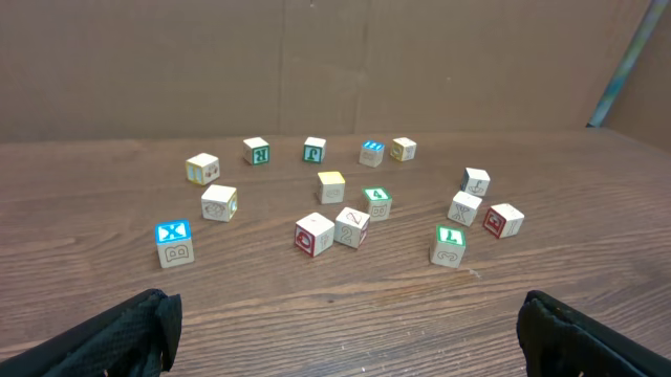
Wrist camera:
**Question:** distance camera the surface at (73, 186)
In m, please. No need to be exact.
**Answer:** about 0.42 m

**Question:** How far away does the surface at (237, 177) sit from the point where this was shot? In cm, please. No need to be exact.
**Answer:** about 48 cm

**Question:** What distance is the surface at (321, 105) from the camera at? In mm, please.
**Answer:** about 633 mm

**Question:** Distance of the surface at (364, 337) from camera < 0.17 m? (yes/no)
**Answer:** no

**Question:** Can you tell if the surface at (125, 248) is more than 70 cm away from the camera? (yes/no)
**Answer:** no

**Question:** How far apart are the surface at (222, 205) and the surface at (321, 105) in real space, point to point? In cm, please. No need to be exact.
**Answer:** about 32 cm

